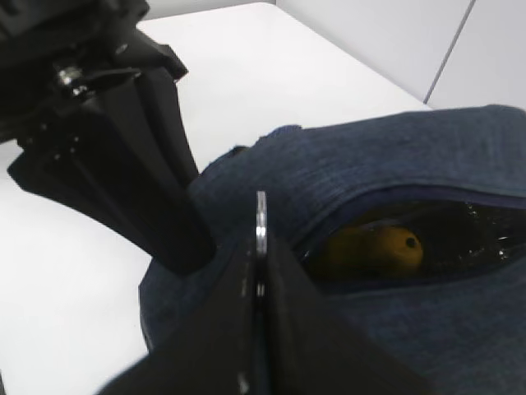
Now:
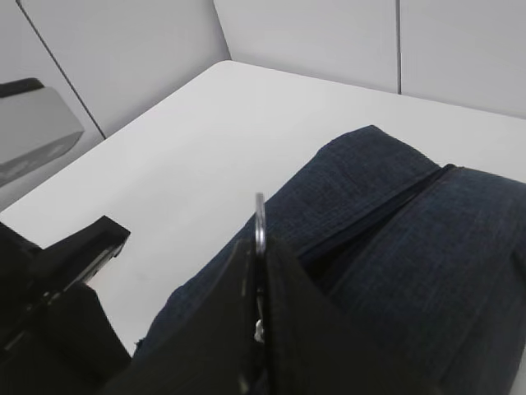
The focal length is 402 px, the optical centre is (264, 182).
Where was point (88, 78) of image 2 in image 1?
out of view
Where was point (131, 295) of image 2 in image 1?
hidden
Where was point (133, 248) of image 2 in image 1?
hidden
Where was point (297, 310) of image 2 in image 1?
on the gripper
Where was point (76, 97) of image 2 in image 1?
out of view
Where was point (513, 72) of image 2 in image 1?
out of view
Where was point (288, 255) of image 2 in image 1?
on the gripper
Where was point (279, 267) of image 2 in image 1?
on the gripper
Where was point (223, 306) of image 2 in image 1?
on the gripper
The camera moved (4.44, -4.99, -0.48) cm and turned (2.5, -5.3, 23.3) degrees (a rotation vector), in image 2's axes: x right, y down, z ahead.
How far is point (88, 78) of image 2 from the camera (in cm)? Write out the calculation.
Same point in image 1: out of view, so can't triangulate
Depth by eye ≈ 74.5 cm
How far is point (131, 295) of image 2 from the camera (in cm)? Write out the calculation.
Same point in image 1: hidden, so can't triangulate
Depth by eye ≈ 47.6 cm
